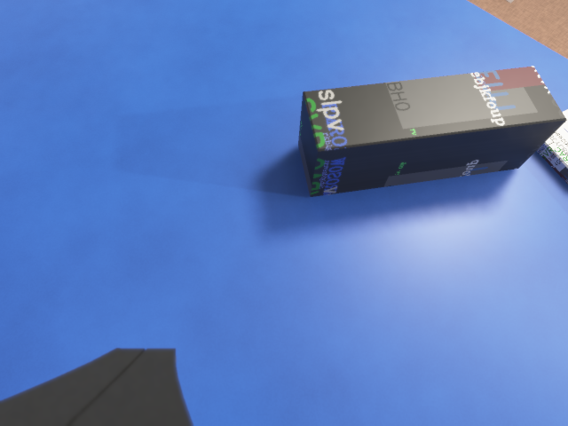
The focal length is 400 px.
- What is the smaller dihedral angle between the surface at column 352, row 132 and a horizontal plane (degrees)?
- 0 degrees
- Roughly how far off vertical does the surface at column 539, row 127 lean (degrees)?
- 2 degrees
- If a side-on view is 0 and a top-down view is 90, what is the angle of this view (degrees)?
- 63 degrees
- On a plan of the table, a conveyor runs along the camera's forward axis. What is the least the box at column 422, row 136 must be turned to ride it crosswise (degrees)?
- 10 degrees
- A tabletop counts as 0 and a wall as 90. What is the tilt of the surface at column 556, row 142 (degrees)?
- 0 degrees
